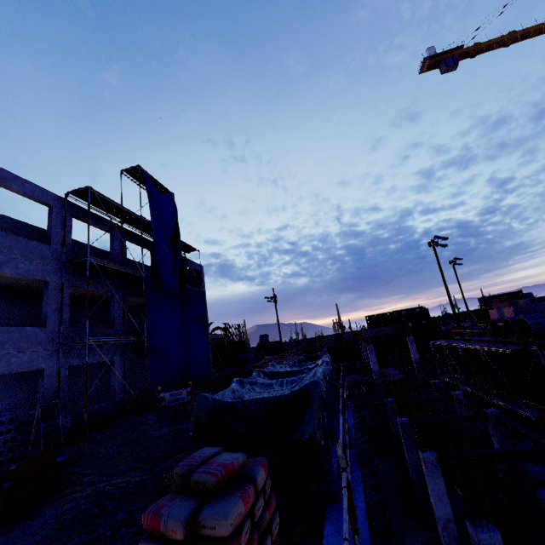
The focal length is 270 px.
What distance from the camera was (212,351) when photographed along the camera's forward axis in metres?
27.7

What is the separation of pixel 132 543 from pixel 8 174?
15.3 m

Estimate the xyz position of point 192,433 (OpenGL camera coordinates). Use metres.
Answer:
(-1.48, -2.96, -5.00)

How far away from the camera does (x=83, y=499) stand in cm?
555

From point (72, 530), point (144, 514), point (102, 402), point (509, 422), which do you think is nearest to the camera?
point (144, 514)

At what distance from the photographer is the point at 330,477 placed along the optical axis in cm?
440

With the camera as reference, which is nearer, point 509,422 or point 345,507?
point 345,507

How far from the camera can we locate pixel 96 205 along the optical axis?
53.3ft

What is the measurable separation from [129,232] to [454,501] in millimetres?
26816

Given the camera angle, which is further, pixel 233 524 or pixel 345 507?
pixel 233 524

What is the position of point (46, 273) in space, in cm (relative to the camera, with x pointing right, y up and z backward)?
(-1077, -6, -1298)

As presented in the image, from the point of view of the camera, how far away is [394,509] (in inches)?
627

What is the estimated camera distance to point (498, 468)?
1769cm

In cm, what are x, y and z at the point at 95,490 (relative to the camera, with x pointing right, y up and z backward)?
(-379, -466, -584)

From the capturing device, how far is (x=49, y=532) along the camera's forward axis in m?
4.82

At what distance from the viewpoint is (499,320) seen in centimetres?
2191

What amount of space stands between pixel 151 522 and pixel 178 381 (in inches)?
678

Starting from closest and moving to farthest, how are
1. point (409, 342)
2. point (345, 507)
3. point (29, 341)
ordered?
point (345, 507) < point (29, 341) < point (409, 342)

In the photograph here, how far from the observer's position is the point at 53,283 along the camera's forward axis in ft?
43.3

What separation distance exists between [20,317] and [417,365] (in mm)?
34744

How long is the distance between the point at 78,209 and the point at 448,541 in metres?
23.9

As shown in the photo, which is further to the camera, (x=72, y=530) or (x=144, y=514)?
(x=72, y=530)

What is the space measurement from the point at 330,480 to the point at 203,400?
2529 millimetres
